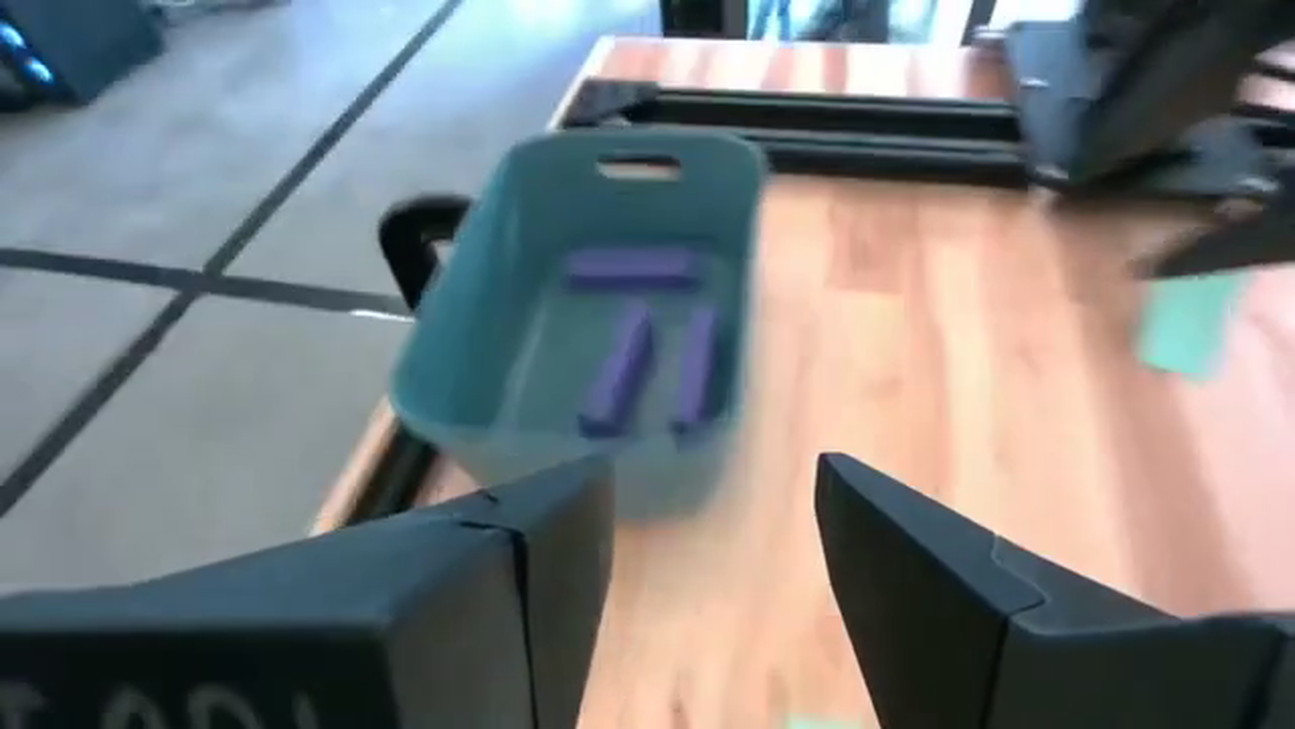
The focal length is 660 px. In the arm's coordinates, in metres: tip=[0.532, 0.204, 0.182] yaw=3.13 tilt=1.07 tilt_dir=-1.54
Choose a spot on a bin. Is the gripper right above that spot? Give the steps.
Bin: at (577, 365)
Going straight down, the gripper lands: below the image
Error right in the image ≈ -0.067 m
Error up in the image ≈ 0.179 m
Image right, in the arm's axes = (cos(yaw), sin(yaw)) = (cos(3.13), sin(3.13)) = (-1.000, 0.012)
Image up, in the arm's axes = (-sin(yaw), cos(yaw)) = (-0.012, -1.000)
Move = error right × image right + error up × image up = -0.067 × (-1.000, 0.012) + 0.179 × (-0.012, -1.000) = (0.065, -0.180) m
Target = tip + move = (0.532, 0.204) + (0.065, -0.180) = (0.597, 0.024) m
Length of the move = √(0.065² + (-0.180)²) = 0.191 m
Lined up (within 0.02 m)? 0.191 ≥ 0.02, so no
